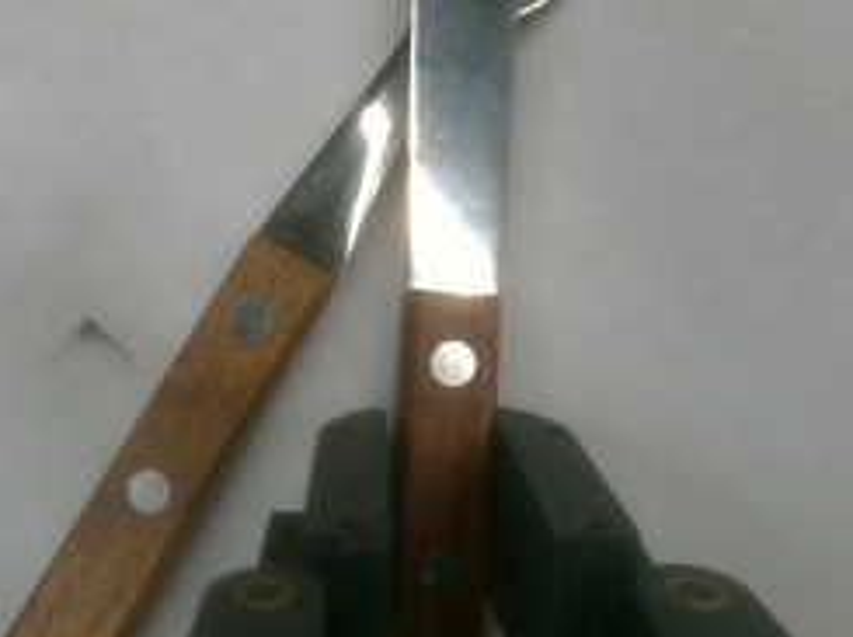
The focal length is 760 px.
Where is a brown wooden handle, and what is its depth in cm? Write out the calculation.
Pixel: (92, 596)
Edges: (115, 456), (204, 511)
Span in the image = √((204 − 115)² + (511 − 456)²) = 105 px
Real span ≈ 1.4 cm
Depth = focal length × real span ÷ span in the image = 760 × 1.4 ÷ 105 = 10.1 cm
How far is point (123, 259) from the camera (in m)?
0.115
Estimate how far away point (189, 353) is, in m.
0.102
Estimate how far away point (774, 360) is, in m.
0.111
